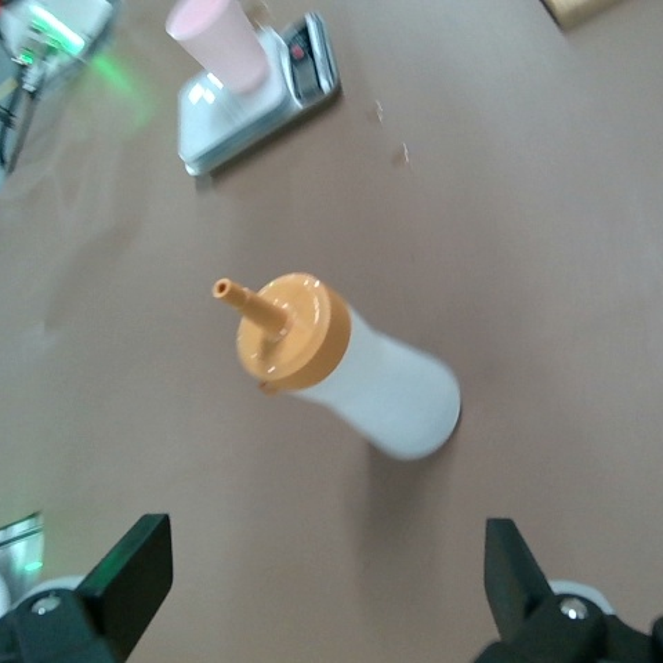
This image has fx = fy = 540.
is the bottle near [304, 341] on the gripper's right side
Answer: No
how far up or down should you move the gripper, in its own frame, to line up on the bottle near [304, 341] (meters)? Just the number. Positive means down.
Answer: -0.048
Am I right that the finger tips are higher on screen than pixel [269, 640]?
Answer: Yes
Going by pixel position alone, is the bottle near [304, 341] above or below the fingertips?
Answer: Above
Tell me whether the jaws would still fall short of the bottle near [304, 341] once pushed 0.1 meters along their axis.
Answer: No
